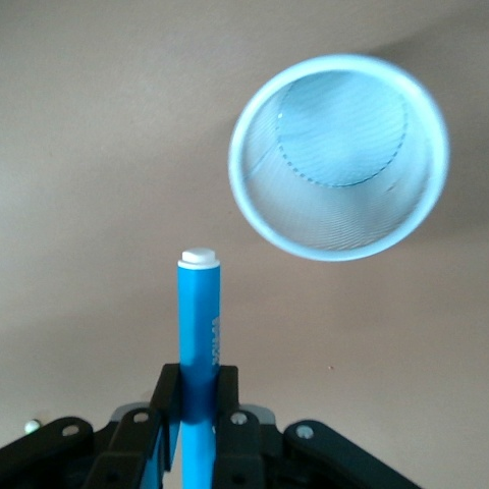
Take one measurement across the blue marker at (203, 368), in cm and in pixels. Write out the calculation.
True size ≈ 1.4 cm
Edge pixels: (180, 368), (218, 368)
Size in the image = 218 - 180 = 38 px
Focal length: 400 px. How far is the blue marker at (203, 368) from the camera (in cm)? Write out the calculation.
Distance = focal length × true size / size in the image = 400 × 1.4 / 38 = 14.7 cm
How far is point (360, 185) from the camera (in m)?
0.254
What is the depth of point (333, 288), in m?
0.307
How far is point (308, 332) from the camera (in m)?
0.333
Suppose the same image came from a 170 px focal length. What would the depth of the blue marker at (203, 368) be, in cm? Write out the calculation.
Distance = focal length × true size / size in the image = 170 × 1.4 / 38 = 6.3 cm
